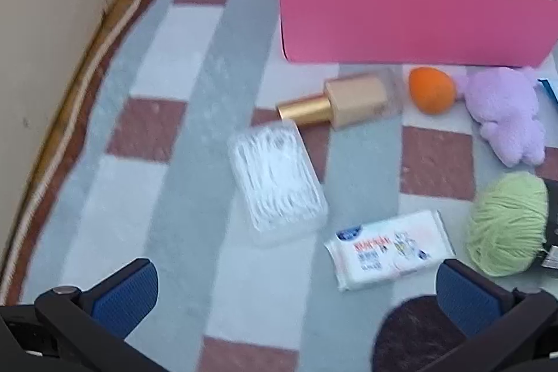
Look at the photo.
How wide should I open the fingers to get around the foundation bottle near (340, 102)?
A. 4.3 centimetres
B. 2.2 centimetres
A
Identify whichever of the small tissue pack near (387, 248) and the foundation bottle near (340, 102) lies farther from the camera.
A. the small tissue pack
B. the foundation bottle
B
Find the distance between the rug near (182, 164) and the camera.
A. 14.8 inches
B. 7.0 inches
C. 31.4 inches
A
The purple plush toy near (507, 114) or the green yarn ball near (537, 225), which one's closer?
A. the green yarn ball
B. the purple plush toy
A
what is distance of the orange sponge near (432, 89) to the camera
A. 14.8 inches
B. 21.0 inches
A
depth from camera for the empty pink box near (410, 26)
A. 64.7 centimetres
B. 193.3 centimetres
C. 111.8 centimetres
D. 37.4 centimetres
D
